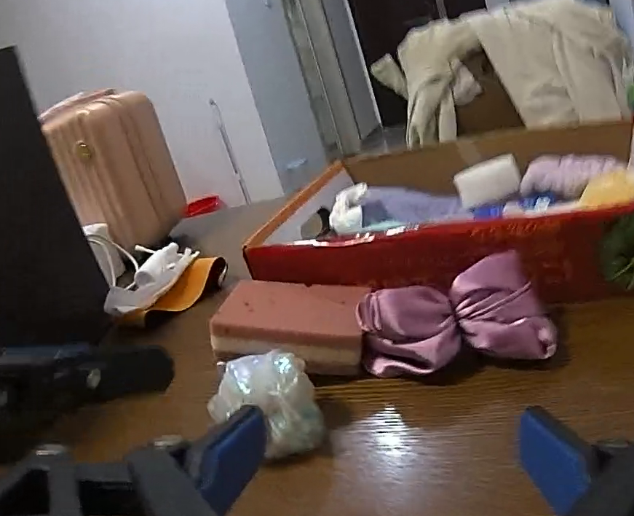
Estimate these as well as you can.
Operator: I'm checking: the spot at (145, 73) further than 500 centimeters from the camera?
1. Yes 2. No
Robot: 2
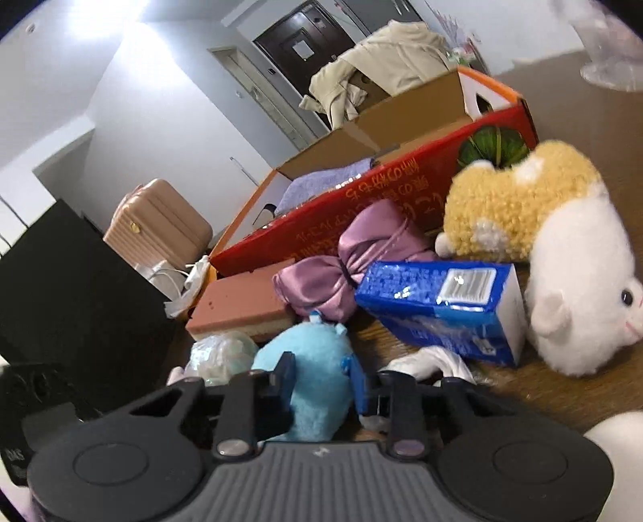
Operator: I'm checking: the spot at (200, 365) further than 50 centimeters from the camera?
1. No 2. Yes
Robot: 1
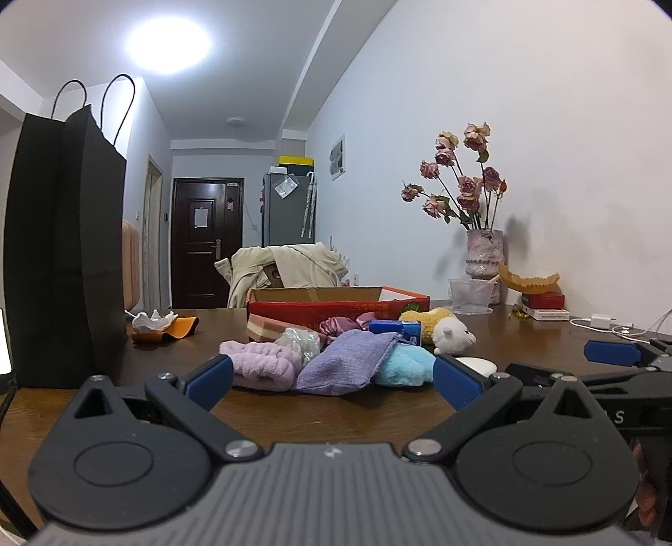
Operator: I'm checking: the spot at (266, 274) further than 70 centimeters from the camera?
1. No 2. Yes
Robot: 2
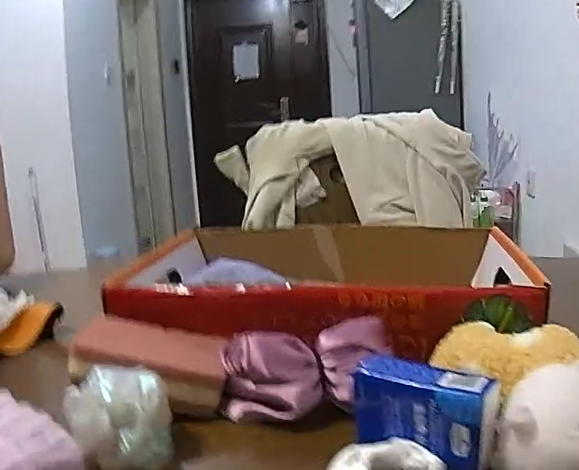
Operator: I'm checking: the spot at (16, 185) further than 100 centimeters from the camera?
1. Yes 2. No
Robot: 1
